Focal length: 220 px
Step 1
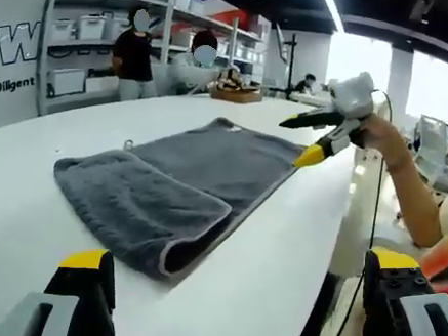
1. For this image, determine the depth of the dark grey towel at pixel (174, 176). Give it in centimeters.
37 cm.
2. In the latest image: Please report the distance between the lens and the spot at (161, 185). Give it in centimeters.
33 cm.
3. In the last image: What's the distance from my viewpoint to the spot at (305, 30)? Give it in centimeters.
471 cm.
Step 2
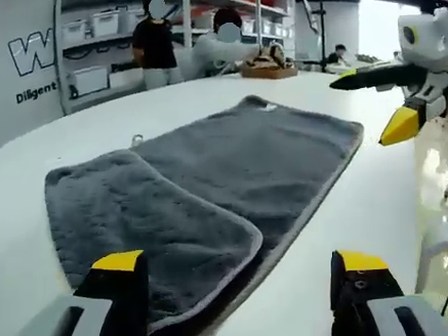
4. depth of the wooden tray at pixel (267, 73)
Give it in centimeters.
119 cm.
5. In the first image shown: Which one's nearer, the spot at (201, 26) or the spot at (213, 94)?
The spot at (213, 94).
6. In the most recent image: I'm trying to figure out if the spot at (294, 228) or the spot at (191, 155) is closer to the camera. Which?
The spot at (294, 228).
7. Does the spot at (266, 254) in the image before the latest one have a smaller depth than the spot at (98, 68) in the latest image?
Yes.
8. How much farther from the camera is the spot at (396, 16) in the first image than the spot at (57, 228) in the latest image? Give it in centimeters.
235 cm.
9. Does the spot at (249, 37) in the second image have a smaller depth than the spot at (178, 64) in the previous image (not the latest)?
No.
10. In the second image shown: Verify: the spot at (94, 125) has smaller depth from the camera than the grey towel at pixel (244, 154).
No.
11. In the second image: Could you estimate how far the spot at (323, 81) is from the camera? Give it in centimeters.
111 cm.
